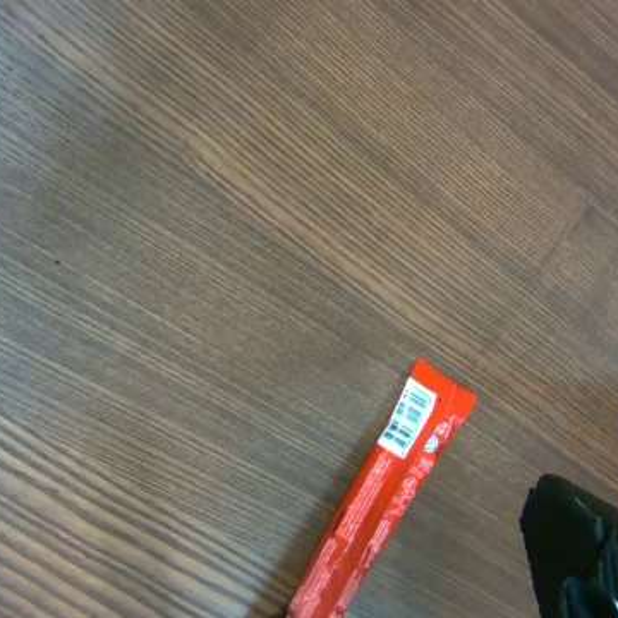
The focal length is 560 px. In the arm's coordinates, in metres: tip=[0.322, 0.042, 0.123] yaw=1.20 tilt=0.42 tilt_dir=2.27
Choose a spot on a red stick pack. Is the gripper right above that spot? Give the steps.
Red stick pack: at (435, 404)
Going straight down, the gripper lands at: (182, 361)
Gap right in the picture ≈ 0.114 m
Gap up in the picture ≈ -0.022 m
Picture right, in the arm's axes = (cos(yaw), sin(yaw)) = (cos(1.20), sin(1.20)) = (0.362, 0.932)
Picture up, in the arm's axes = (-sin(yaw), cos(yaw)) = (-0.932, 0.362)
Move = gap right × picture right + gap up × picture up = 0.114 × (0.362, 0.932) + (-0.022) × (-0.932, 0.362) = (0.062, 0.098) m
Target = tip + move = (0.322, 0.042) + (0.062, 0.098) = (0.384, 0.140) m
Distance to move = √(0.062² + 0.098²) = 0.116 m
Lined up (within 0.02 m)? 0.116 ≥ 0.02, so no
